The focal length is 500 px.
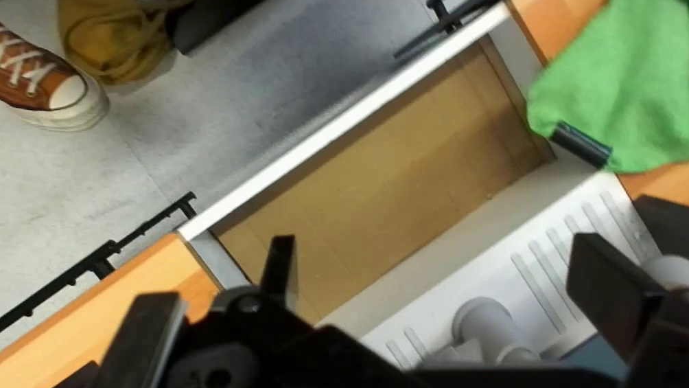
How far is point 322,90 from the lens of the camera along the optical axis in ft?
3.200

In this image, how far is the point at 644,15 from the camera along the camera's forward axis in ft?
1.251

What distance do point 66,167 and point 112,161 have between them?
0.088m

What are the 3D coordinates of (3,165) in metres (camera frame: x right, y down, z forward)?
(-0.651, -0.054, 0.970)

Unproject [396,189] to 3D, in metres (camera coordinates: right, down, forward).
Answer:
(0.054, -0.004, 0.517)

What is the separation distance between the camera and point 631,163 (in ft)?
1.344

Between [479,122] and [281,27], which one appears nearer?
[479,122]

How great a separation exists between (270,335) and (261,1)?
892 mm

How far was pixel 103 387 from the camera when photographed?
8.7cm

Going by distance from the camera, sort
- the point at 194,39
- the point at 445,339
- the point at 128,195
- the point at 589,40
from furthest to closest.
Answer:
the point at 128,195 → the point at 194,39 → the point at 445,339 → the point at 589,40

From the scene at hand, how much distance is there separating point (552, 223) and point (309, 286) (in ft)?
0.814

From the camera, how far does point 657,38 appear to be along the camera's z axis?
382 millimetres

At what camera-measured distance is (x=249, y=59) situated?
96.2 centimetres

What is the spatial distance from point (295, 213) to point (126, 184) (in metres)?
0.609

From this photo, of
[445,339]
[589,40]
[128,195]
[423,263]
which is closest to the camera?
[589,40]

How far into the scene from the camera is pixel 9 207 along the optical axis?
98.4 cm

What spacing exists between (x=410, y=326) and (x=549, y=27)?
272 mm

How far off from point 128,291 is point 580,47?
414 millimetres

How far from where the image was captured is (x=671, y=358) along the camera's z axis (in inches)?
3.44

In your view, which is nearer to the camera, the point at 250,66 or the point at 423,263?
the point at 423,263

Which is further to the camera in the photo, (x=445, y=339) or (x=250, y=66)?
(x=250, y=66)

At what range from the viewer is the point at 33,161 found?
3.193 ft

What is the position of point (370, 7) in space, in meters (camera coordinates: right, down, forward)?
(0.050, -0.353, 0.957)
